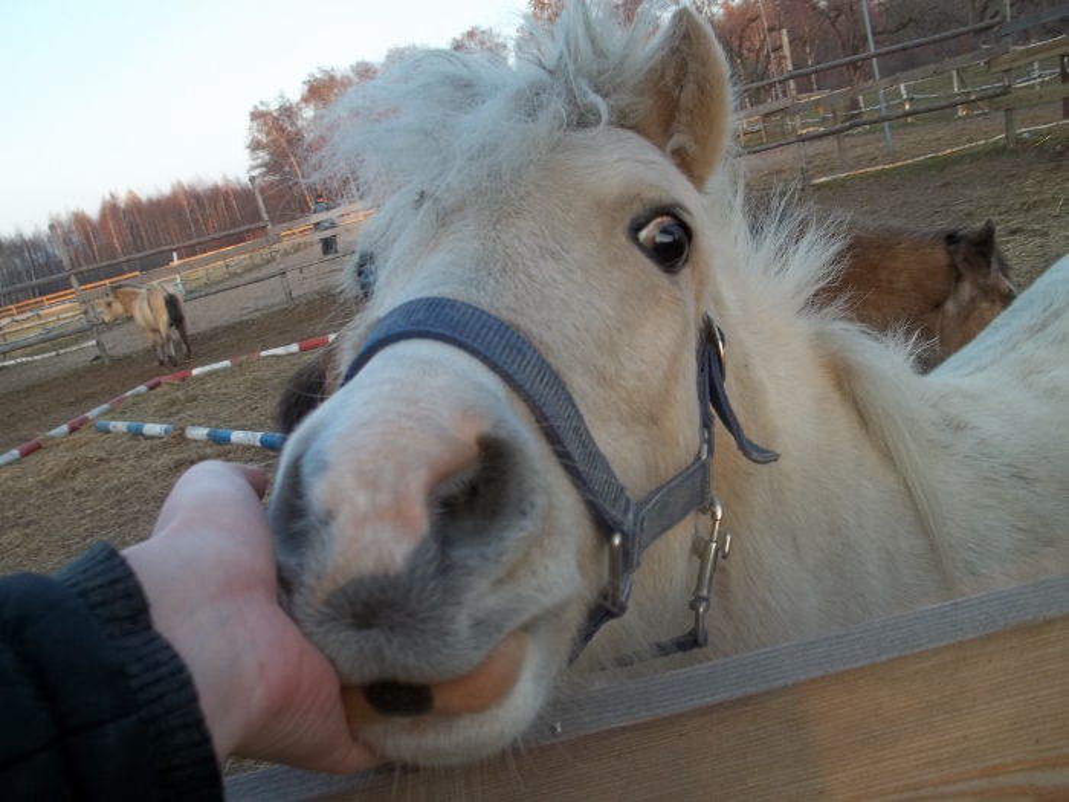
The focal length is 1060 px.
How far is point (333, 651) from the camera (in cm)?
33.9
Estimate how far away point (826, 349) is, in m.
0.65
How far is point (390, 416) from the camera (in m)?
0.36
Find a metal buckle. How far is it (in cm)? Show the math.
Position in the image: (707, 570)
Opposite edges: (697, 646), (718, 500)
Size in the image = sqrt((718 - 697)**2 + (646 - 500)**2) = 148 px
Real size ~ 7.0 cm
Distance from the camera = focal length * real size / size in the image = 1060 * 7.0 / 148 = 50.1 cm
